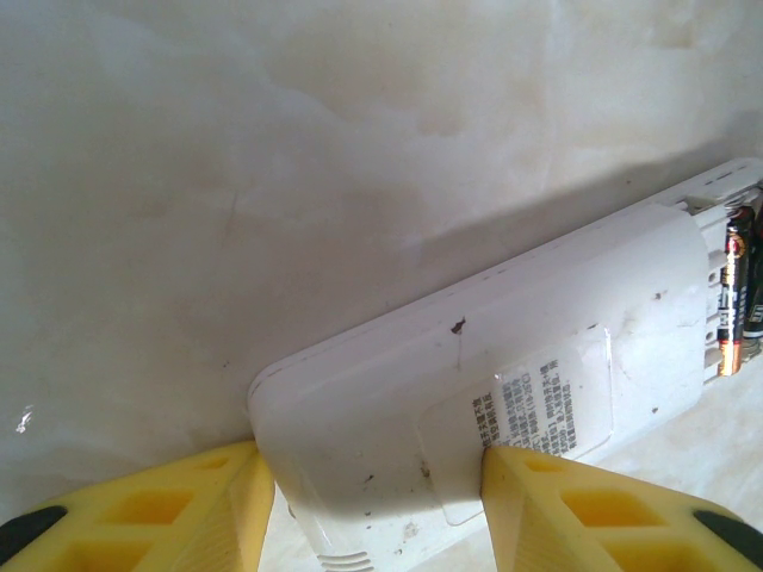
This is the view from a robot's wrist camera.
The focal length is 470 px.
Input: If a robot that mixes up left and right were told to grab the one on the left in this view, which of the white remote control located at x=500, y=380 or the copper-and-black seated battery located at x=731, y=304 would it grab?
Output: the copper-and-black seated battery
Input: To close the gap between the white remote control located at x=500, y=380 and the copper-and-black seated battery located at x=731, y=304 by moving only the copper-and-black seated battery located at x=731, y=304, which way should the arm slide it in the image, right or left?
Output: left
